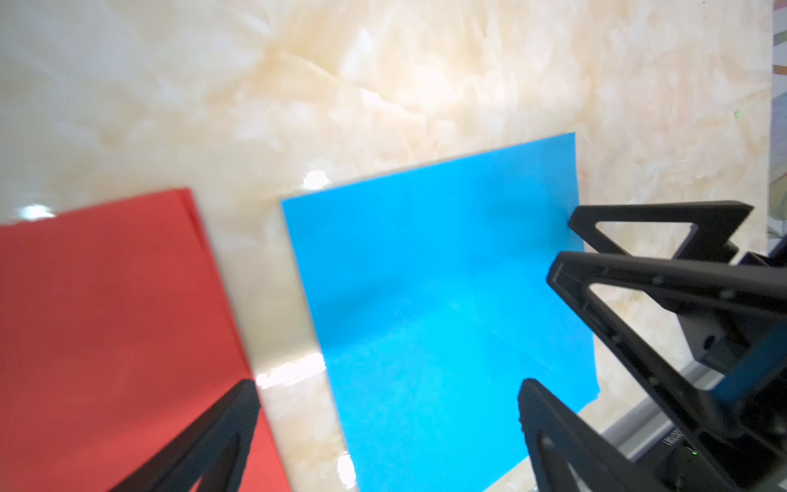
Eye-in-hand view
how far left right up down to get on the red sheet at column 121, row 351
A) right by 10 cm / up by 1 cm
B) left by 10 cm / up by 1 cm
B
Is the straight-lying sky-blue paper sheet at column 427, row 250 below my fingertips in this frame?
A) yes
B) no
B
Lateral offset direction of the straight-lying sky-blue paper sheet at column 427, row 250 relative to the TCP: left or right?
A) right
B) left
A
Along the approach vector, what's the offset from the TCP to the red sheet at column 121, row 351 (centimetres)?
1 cm
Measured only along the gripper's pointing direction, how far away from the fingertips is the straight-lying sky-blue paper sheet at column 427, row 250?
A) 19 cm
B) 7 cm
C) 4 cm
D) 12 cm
B
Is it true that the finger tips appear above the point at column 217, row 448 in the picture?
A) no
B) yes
B
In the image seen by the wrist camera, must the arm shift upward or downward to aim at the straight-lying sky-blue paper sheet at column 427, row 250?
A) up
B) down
A
